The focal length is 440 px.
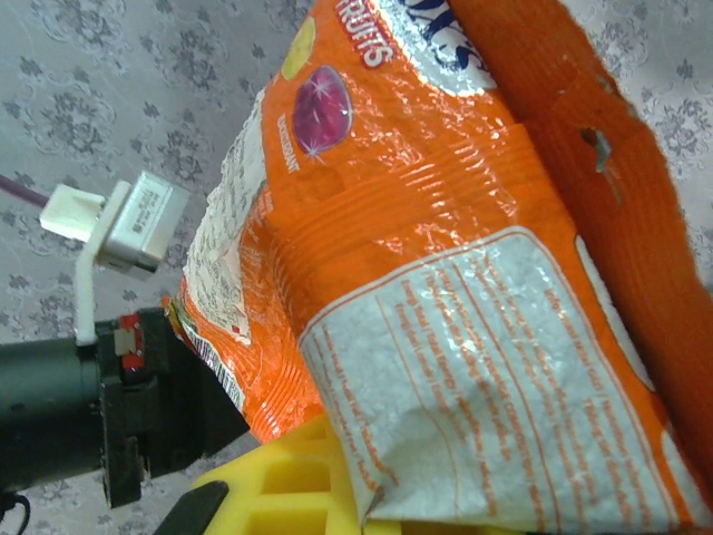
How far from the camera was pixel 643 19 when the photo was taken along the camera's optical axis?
0.329 m

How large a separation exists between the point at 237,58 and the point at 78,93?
0.462 ft

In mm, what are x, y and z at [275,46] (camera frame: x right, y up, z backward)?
(-81, 219, -428)

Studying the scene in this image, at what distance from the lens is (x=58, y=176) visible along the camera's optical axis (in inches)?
14.29

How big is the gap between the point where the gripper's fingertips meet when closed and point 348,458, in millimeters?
37

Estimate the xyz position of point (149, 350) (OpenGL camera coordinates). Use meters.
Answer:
(-0.077, -0.030, -0.159)

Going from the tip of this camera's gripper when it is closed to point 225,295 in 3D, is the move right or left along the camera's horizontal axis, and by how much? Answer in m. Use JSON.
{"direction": "left", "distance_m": 0.031}

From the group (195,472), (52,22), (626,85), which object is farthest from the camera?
(195,472)

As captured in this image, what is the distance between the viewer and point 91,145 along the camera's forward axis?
0.370 meters

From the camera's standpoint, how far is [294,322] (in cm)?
6.6

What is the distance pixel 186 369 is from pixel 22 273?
28.9cm

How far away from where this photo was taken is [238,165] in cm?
8.4

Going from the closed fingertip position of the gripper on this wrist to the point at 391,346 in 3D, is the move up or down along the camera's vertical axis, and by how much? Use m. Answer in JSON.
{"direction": "up", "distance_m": 0.025}

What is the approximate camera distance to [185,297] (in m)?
0.125

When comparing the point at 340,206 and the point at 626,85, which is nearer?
the point at 340,206

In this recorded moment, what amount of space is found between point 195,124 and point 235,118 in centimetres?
3.9

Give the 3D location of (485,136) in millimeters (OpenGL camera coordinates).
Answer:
(18, 18, -61)

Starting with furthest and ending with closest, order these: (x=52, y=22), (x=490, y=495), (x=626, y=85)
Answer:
1. (x=626, y=85)
2. (x=52, y=22)
3. (x=490, y=495)

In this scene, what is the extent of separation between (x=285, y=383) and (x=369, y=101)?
72 mm

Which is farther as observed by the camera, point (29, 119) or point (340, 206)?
point (29, 119)

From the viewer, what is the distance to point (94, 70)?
35.6 cm

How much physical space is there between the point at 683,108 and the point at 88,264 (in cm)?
42.5

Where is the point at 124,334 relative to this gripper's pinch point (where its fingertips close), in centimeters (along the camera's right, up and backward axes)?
(-8.6, 1.1, -6.3)

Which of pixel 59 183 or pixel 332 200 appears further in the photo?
pixel 59 183

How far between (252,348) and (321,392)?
0.054m

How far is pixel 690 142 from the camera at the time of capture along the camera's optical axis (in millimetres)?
354

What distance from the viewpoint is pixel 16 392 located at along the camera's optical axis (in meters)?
0.152
